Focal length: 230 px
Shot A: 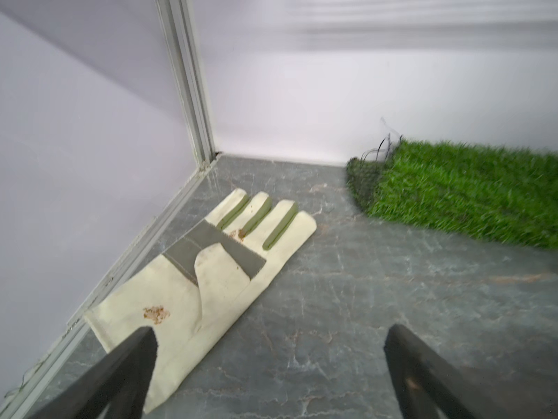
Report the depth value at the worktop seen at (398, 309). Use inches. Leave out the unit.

9.7

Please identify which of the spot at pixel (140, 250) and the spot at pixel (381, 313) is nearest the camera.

spot at pixel (381, 313)

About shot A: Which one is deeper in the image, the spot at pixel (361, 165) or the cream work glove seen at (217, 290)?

spot at pixel (361, 165)

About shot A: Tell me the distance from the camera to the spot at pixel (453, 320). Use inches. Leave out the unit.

9.3

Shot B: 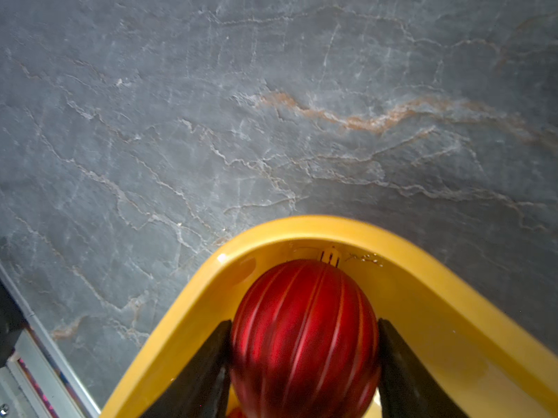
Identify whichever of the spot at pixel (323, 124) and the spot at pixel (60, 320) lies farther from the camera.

spot at pixel (60, 320)

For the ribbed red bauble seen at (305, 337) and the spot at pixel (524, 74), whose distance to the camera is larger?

spot at pixel (524, 74)

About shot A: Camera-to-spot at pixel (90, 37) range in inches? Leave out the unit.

10.7

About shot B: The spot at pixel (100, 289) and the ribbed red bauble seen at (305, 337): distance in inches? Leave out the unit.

7.3

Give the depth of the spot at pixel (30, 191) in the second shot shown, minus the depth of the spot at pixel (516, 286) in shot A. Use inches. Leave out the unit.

-1.6

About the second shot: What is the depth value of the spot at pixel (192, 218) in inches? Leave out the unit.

6.2

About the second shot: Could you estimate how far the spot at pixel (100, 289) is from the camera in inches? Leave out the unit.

7.4

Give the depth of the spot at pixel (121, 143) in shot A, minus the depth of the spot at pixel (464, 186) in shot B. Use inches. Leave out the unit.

8.7

